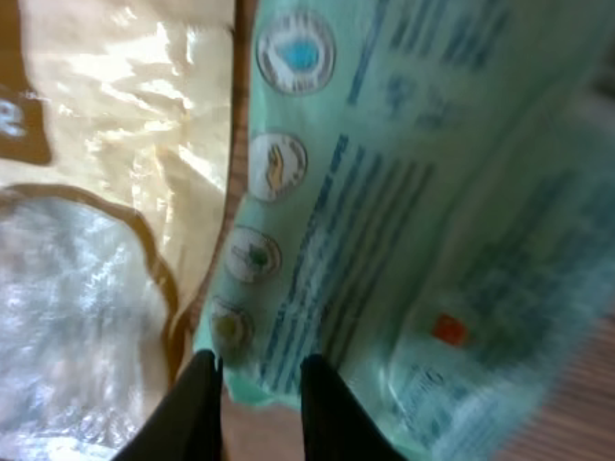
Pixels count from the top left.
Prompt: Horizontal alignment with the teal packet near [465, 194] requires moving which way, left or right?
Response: Right, as far as I can tell.

